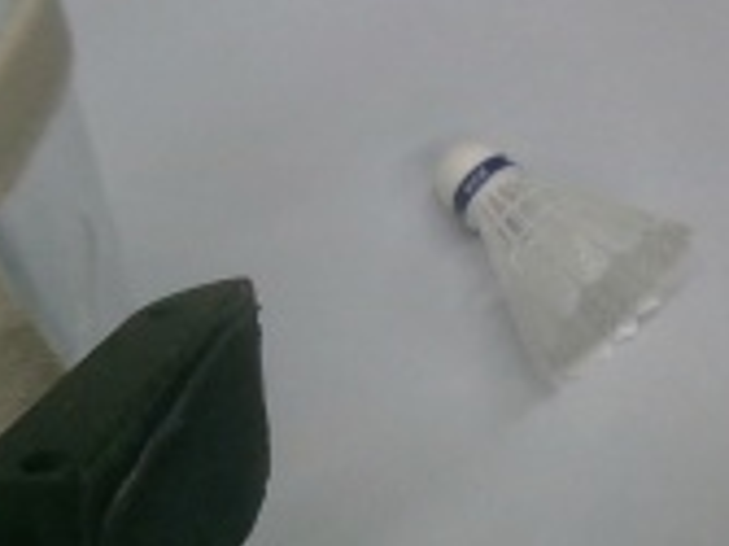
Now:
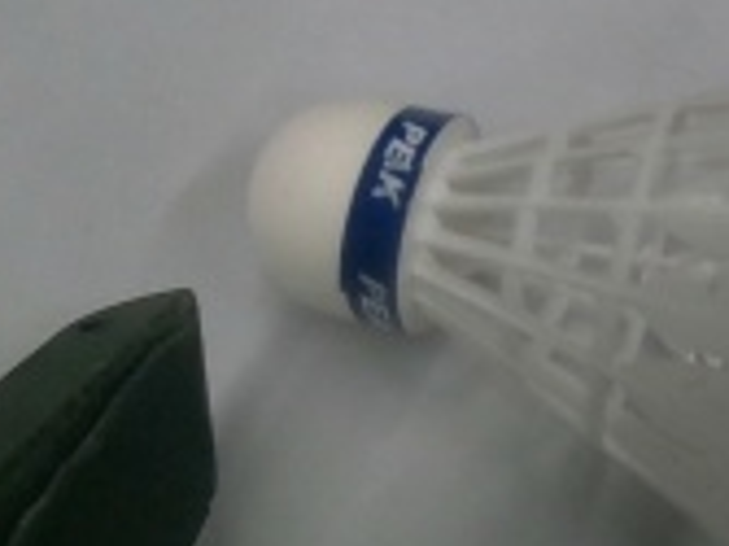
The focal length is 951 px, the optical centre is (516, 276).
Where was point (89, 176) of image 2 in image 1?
out of view
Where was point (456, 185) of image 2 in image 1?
moved
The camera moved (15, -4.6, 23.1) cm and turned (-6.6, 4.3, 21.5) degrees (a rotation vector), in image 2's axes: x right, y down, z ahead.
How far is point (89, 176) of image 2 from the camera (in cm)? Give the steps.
Match in image 1: out of view, so can't triangulate
Estimated depth ≈ 12.2 cm
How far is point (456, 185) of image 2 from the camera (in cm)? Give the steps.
Match in image 1: it moved, so can't triangulate
Estimated depth ≈ 10.2 cm
